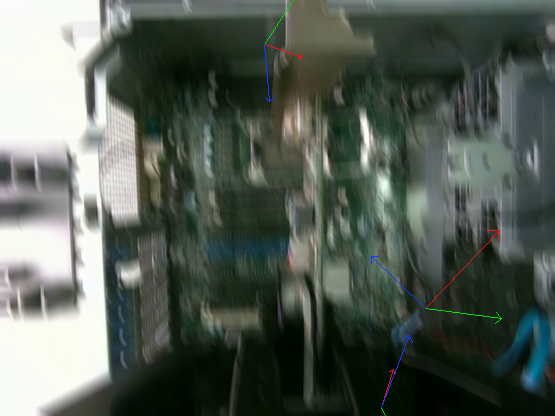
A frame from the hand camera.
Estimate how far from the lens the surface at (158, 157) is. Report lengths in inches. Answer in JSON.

{"estimate_in": 15.0}

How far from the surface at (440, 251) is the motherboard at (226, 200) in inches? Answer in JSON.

{"estimate_in": 10.8}

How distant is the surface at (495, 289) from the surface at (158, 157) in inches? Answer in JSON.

{"estimate_in": 14.9}

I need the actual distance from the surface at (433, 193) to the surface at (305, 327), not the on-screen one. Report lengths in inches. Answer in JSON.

{"estimate_in": 14.4}

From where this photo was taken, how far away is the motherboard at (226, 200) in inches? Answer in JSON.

{"estimate_in": 15.9}

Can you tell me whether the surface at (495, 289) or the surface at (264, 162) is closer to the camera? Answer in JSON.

{"estimate": "surface at (495, 289)"}

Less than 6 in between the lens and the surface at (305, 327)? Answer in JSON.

{"estimate": true}

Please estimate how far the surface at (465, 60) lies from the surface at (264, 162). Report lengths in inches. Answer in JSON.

{"estimate_in": 8.9}

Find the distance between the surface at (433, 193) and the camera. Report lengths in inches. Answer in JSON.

{"estimate_in": 16.7}

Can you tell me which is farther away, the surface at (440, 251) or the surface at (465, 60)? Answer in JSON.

{"estimate": "surface at (440, 251)"}

